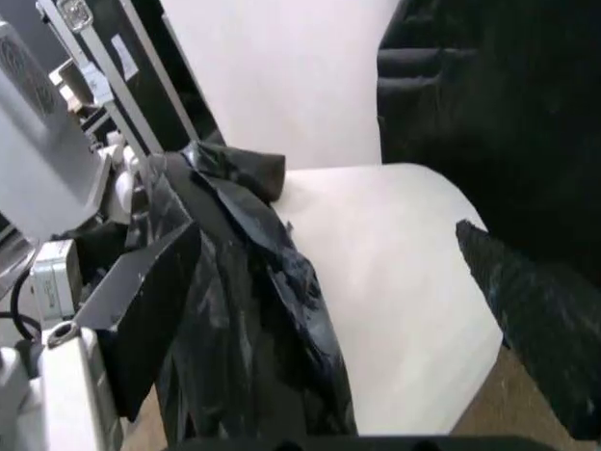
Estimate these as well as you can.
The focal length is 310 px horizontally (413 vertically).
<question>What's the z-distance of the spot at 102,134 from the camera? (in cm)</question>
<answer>194 cm</answer>
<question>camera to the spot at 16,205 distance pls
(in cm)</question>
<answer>131 cm</answer>
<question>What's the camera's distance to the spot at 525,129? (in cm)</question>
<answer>30 cm</answer>
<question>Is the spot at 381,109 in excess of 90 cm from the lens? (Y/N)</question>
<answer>N</answer>
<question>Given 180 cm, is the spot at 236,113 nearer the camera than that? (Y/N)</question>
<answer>Y</answer>
